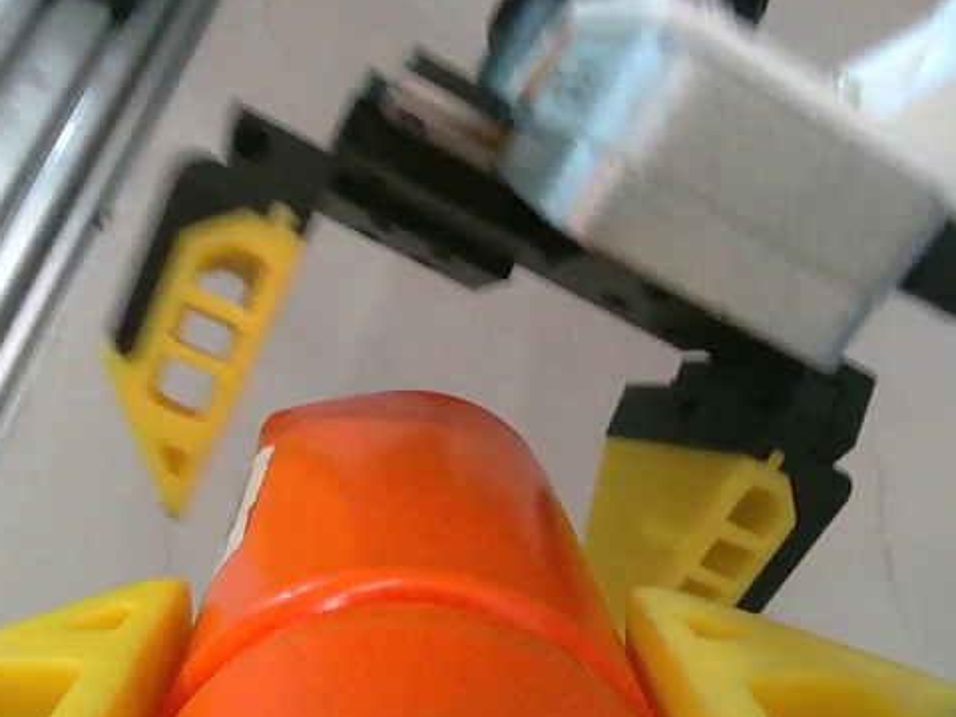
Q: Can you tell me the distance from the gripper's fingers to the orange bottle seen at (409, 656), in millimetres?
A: 29 mm
